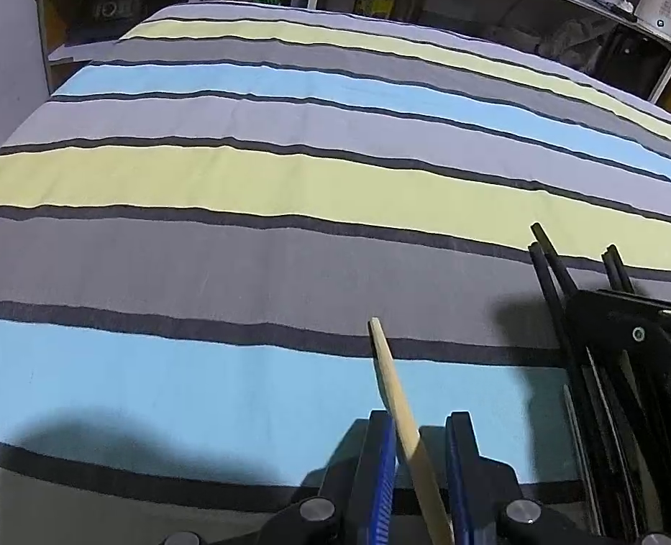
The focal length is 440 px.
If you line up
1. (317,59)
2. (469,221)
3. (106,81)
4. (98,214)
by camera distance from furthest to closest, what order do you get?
(317,59) → (106,81) → (469,221) → (98,214)

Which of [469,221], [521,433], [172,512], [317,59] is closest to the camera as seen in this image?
[172,512]

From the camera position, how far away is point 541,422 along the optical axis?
12.8cm

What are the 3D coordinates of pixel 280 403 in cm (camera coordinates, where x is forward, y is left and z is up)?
(12.6, 1.7, -3.8)

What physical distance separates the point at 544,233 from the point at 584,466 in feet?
0.370

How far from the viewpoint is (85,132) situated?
0.673 ft

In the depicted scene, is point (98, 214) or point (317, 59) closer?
point (98, 214)

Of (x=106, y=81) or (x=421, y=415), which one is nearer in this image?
(x=421, y=415)

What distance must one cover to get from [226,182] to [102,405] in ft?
0.347

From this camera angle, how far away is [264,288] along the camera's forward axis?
152mm

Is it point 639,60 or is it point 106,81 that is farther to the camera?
point 639,60

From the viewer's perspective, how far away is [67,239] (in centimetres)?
15.7

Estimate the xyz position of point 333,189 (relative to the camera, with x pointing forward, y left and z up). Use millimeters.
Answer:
(191, 2, 36)

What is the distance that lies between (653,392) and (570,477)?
0.187 feet

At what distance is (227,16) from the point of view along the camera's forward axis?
0.342 m

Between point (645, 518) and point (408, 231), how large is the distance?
0.469 feet

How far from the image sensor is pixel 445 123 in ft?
0.804

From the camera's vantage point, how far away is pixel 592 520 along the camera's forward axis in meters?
0.105

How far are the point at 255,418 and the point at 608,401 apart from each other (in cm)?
12.3

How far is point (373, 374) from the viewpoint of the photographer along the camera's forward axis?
0.444 ft

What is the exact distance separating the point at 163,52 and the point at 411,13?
1.158 metres

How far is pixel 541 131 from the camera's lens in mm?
263

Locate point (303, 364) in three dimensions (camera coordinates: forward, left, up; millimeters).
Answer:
(135, 10, -28)
